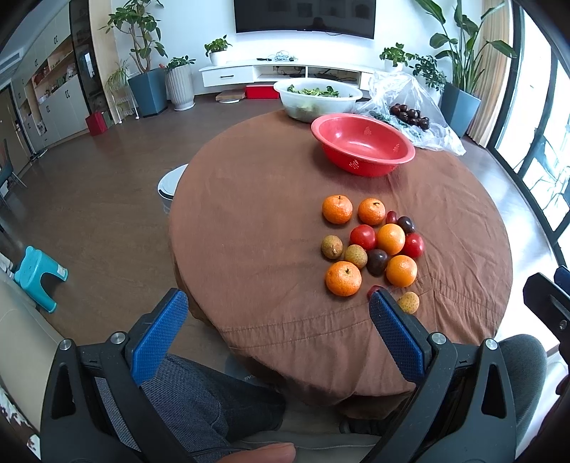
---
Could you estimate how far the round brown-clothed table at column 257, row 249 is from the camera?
0.271 meters
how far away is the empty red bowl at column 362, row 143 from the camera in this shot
0.432 meters
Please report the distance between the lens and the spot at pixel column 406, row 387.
0.152 meters
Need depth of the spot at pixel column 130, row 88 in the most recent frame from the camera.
1.686 meters
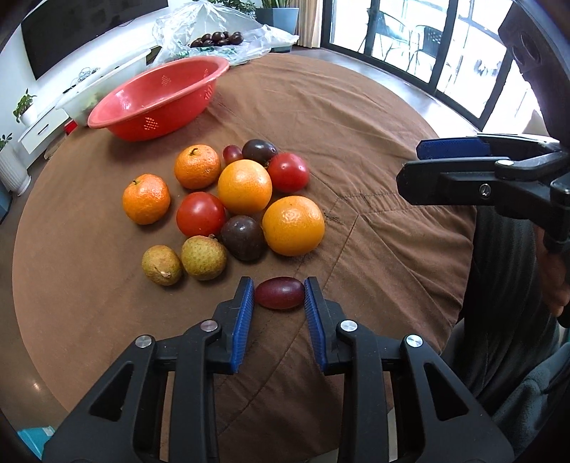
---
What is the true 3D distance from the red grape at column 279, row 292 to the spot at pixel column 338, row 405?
0.078 meters
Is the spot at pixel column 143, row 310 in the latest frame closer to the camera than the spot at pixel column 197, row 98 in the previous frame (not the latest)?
yes
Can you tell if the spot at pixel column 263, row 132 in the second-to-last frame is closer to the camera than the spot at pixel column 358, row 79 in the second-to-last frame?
yes
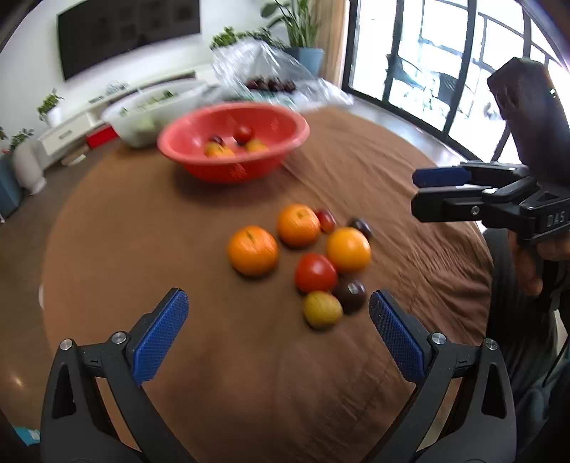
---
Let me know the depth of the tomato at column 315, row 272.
0.168 meters
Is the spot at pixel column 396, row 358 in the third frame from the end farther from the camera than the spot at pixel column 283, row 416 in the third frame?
no
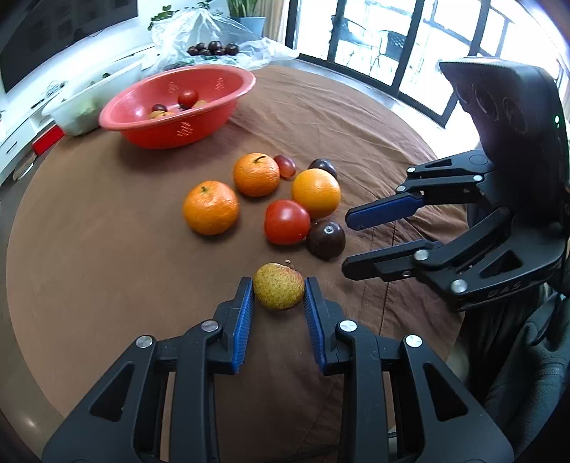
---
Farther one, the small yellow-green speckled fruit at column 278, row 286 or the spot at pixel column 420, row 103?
the spot at pixel column 420, row 103
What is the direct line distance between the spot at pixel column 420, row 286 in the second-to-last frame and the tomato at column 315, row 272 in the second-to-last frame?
0.115 meters
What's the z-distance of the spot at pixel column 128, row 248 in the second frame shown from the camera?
0.148 meters
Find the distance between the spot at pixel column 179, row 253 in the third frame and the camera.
0.204 meters
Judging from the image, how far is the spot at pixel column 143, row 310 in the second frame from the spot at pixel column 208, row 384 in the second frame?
0.101 meters
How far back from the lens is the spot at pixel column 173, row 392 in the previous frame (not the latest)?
0.119 meters
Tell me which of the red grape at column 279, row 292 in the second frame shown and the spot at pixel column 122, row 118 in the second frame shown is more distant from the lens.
the spot at pixel column 122, row 118 in the second frame shown
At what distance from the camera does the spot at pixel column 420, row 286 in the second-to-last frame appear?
0.181 meters
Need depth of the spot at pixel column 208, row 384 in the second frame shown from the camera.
0.052 meters
